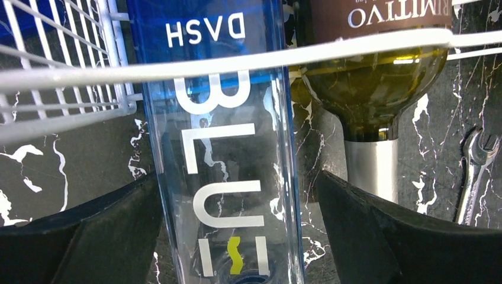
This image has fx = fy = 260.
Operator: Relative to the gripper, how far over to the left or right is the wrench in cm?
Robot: right 21.5
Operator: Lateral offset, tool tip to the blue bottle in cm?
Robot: left 0.8
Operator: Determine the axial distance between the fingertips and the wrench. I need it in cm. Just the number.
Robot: 5.7
